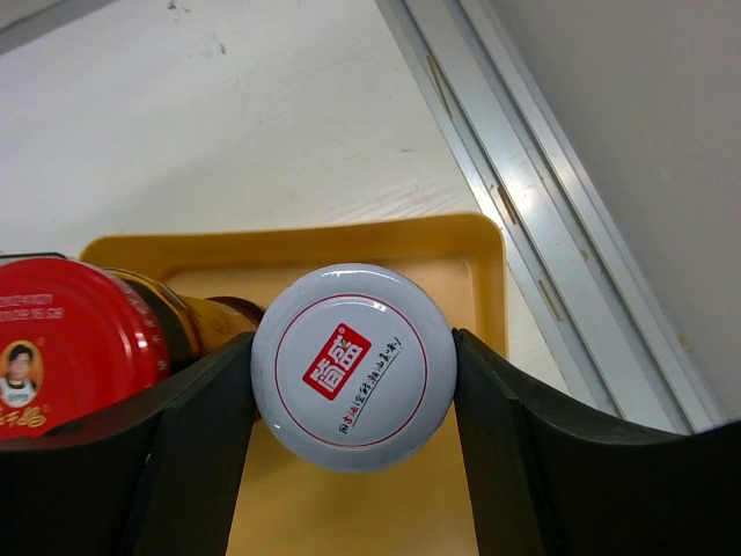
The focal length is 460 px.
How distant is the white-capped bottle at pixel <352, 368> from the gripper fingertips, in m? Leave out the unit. 0.025
